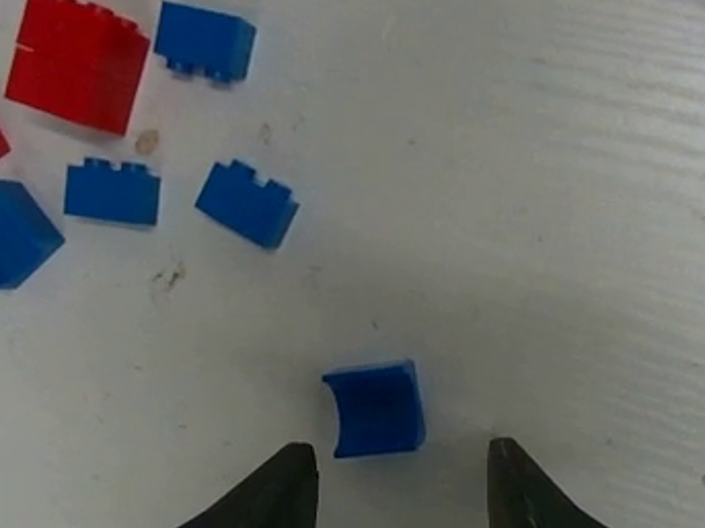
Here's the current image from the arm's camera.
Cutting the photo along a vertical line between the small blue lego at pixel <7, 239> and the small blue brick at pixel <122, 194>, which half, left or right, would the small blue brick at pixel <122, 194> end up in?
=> right
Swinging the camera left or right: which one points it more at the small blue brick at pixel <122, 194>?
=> left
